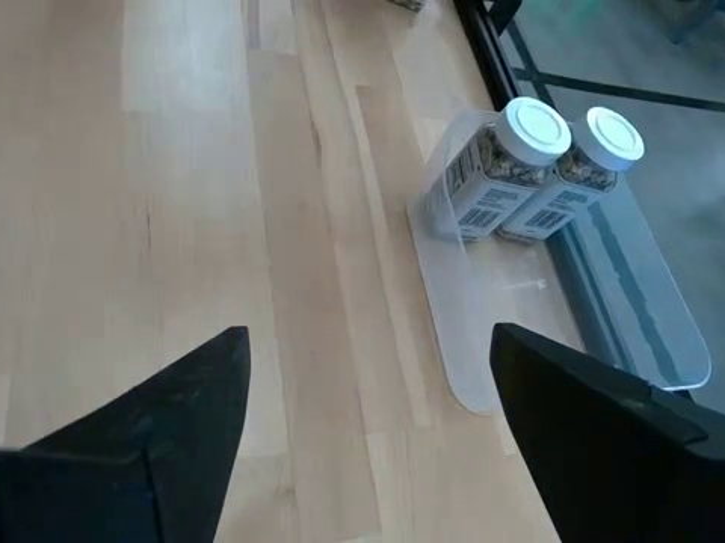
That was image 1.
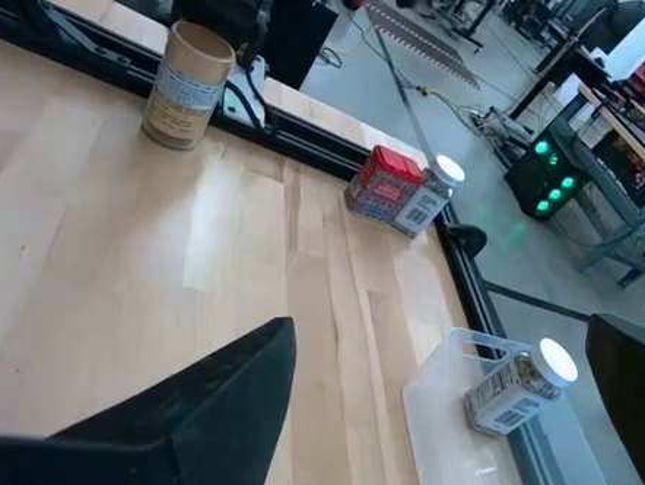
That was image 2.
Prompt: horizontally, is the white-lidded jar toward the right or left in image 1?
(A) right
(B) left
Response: A

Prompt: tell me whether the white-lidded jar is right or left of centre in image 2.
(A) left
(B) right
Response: B

